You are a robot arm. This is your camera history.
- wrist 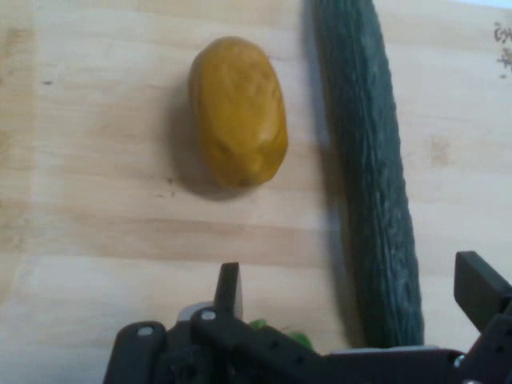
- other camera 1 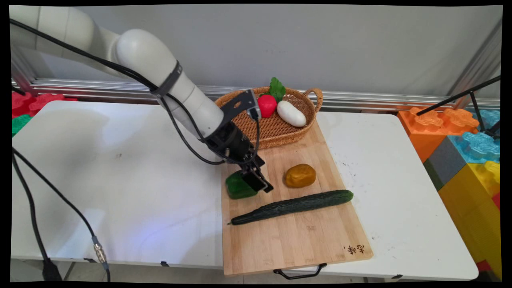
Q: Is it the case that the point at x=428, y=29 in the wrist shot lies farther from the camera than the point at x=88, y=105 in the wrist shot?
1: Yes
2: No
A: 1
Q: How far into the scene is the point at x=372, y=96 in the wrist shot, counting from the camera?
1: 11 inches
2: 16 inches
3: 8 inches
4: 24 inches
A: 1
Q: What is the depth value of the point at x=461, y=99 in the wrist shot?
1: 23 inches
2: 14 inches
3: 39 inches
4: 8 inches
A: 2
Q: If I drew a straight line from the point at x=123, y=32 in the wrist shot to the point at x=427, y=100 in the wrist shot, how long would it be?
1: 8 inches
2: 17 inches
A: 1
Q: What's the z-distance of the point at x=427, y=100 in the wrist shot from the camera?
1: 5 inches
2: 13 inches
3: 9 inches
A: 2
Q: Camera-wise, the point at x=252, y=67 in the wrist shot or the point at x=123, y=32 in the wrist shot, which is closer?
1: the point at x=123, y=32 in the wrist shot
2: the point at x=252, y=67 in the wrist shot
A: 2
